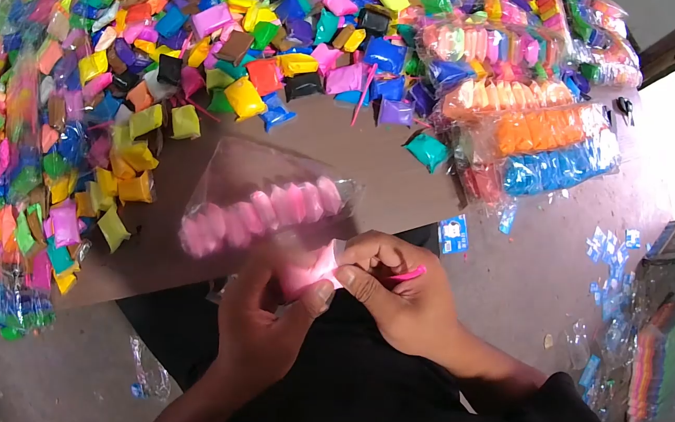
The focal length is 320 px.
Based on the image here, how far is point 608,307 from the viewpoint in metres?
1.181

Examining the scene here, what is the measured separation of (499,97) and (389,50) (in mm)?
188

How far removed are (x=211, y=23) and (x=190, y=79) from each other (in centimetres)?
10.1

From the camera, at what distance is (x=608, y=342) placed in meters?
1.143

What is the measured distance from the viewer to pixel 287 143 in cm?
48.5

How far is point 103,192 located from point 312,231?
1.130ft

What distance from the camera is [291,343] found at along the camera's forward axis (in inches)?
9.67

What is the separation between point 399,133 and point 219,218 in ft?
1.003

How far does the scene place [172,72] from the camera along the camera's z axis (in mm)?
451

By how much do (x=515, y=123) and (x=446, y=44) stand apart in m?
0.152

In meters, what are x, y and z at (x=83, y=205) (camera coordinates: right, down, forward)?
(-0.409, -0.008, 0.398)

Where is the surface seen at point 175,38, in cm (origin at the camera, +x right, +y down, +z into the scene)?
(-28.0, -29.5, 44.0)

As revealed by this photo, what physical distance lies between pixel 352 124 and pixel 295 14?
0.215m

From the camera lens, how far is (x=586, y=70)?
1.783ft

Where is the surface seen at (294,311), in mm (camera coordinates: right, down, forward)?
(-36, 83, 256)

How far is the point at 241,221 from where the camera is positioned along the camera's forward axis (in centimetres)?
41.3

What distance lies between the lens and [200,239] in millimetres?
403

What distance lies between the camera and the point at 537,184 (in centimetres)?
36.3
